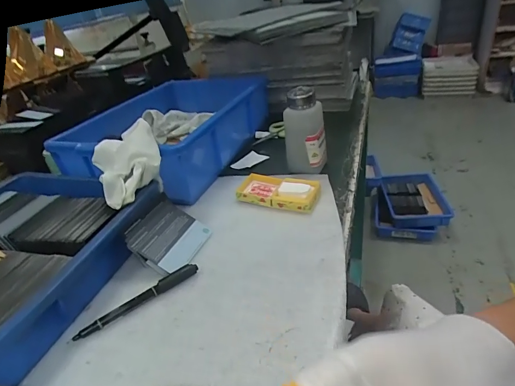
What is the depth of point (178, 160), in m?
0.598
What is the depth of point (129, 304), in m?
0.349
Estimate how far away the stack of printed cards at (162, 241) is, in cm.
42.3
